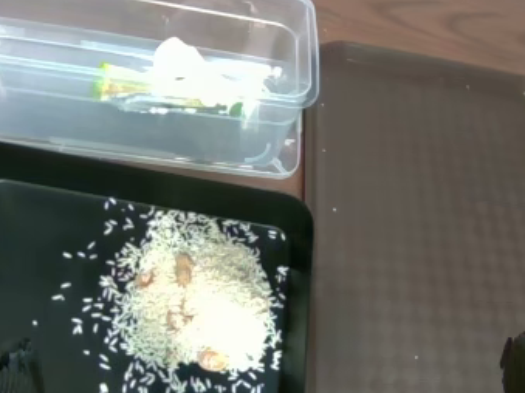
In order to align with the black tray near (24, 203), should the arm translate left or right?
The lateral correction needed for the black tray near (24, 203) is to the left.

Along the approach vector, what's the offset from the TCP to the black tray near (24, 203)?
Ignoring sideways offset, the black tray near (24, 203) is ahead of the fingertips along the approach axis by 10.8 in.

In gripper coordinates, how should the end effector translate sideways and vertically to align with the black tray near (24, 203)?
The alignment correction needed for the black tray near (24, 203) in the tool frame is 7.6 in left and 4.5 in down.

